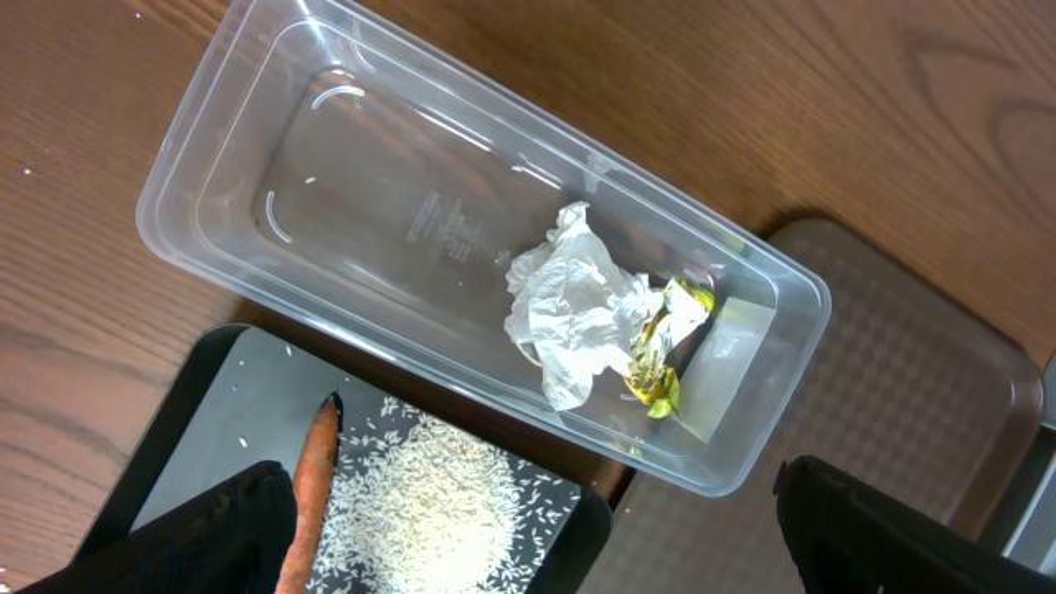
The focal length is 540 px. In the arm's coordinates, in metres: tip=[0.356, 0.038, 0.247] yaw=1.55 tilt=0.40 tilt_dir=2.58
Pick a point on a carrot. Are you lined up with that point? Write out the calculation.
Carrot: at (314, 476)
Going straight down, the gripper lands at: (445, 306)
Gap right in the image: about -0.080 m
Gap up in the image: about -0.100 m
Image right, in the arm's axes = (cos(yaw), sin(yaw)) = (cos(1.55), sin(1.55)) = (0.021, 1.000)
Image up, in the arm's axes = (-sin(yaw), cos(yaw)) = (-1.000, 0.021)
Move = gap right * image right + gap up * image up = -0.080 * (0.021, 1.000) + (-0.100) * (-1.000, 0.021) = (0.098, -0.082) m
Goal = tip + move = (0.356, 0.038) + (0.098, -0.082) = (0.454, -0.044) m
Distance to move = sqrt(0.098^2 + (-0.082)^2) = 0.128 m
Lined up (within 0.02 m)? 0.128 >= 0.02, so no
